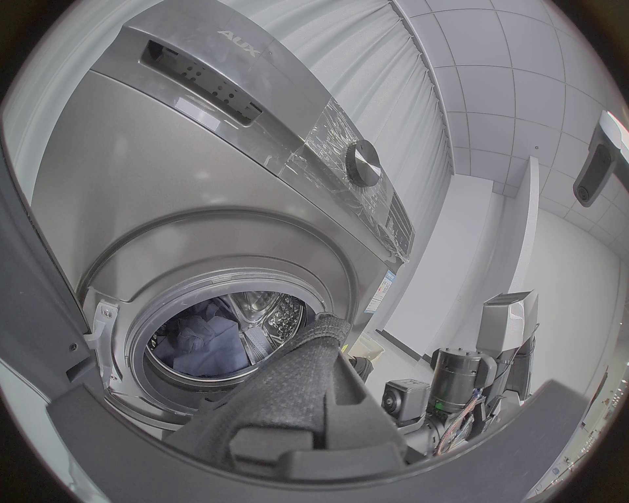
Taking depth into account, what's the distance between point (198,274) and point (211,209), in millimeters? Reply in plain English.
The direct distance between point (198,274) and point (211,209) works out to 67 mm.
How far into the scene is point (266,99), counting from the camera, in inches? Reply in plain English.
Point (266,99) sits 4 in from the camera.
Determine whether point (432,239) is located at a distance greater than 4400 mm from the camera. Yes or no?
no
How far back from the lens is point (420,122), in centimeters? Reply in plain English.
From the lens, point (420,122) is about 115 cm away.
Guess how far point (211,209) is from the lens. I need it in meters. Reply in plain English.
The depth of point (211,209) is 0.13 m.
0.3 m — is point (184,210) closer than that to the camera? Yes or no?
yes
